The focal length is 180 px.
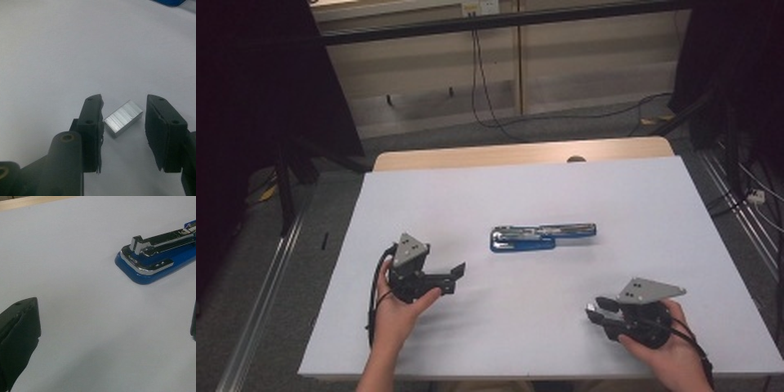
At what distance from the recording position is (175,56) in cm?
15.0

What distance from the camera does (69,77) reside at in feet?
0.49

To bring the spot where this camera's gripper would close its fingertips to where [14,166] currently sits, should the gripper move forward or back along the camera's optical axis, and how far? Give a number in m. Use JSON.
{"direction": "back", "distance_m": 0.052}

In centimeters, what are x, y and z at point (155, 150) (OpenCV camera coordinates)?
(2.7, 2.5, 8.1)

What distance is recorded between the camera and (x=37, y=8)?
214mm

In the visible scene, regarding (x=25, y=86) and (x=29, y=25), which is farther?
(x=29, y=25)

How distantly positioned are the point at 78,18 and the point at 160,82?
11.8 centimetres

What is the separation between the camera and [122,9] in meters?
0.20

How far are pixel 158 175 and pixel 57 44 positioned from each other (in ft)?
0.47

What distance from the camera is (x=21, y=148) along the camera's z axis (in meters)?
0.12

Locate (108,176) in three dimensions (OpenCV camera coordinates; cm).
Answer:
(0.6, 4.7, 10.6)

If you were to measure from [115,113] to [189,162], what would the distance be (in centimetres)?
6.1

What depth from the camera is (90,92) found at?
13.9 centimetres

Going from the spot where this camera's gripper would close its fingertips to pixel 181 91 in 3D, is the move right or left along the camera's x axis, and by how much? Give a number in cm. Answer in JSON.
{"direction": "right", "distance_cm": 4.8}

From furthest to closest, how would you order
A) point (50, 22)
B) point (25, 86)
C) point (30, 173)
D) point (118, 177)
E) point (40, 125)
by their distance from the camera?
point (50, 22), point (25, 86), point (40, 125), point (118, 177), point (30, 173)

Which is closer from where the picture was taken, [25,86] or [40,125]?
[40,125]

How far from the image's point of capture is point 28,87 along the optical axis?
0.15 meters

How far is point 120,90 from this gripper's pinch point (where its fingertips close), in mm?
28

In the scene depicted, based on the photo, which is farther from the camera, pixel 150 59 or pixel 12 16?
pixel 12 16

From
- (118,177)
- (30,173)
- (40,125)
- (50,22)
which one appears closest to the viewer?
(30,173)

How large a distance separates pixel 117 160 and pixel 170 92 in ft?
0.21

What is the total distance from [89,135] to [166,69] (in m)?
0.10

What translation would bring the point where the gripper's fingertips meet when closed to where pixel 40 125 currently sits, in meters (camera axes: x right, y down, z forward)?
(-0.056, 0.013, 0.017)

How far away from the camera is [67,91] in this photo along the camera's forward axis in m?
0.14

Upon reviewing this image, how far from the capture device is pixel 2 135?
5.02 inches

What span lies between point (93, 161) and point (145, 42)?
5.01 inches

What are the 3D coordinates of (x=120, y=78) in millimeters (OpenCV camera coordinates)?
(18, -15, 143)
